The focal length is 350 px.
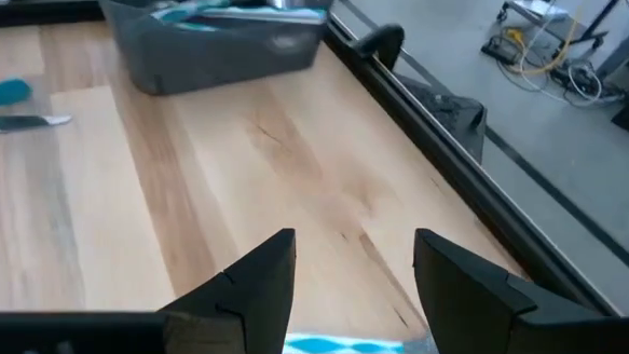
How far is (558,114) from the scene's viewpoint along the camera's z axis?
193.7 cm

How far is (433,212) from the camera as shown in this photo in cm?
27.5

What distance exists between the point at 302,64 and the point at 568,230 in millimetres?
1518

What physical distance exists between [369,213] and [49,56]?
0.31 metres

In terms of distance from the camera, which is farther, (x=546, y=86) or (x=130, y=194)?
(x=546, y=86)

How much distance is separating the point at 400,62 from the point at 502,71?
688 millimetres

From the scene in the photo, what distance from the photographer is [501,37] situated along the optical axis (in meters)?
2.36

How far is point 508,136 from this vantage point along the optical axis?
5.703ft

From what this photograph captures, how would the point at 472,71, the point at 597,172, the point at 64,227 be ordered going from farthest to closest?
1. the point at 472,71
2. the point at 597,172
3. the point at 64,227

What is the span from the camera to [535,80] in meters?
2.14

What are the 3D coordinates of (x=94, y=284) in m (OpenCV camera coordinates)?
(-0.126, 0.062, 0.202)

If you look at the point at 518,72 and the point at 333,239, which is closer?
the point at 333,239

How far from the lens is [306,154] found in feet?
0.96

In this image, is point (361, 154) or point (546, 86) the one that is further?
point (546, 86)

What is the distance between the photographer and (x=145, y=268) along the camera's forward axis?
212 millimetres

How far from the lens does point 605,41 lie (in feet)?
7.85

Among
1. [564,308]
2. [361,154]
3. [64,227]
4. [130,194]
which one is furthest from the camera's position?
[361,154]

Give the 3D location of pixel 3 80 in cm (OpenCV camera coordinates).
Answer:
(-22.8, -7.1, 26.3)

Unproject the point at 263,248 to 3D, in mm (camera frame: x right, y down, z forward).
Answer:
(-13, 18, 87)

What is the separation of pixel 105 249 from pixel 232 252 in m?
0.08

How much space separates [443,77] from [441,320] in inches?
83.50

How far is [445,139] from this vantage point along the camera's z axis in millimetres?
308

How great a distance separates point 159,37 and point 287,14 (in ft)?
0.36
